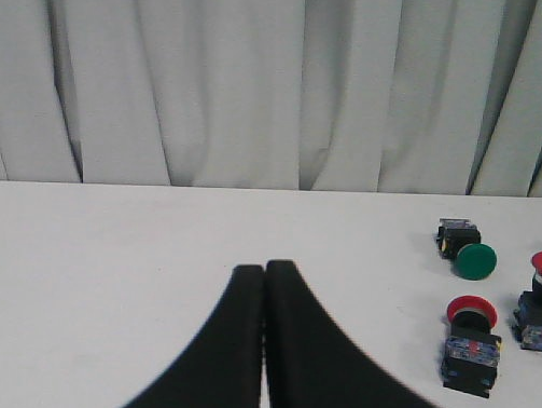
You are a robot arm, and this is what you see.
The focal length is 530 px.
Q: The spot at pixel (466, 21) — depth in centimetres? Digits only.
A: 57.7
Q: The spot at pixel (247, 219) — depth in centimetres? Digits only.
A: 62.7
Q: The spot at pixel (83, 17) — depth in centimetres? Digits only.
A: 59.1
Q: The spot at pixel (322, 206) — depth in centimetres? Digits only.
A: 66.4
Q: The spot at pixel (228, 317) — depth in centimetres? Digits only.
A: 9.8
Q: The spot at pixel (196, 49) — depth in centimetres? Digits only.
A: 60.5
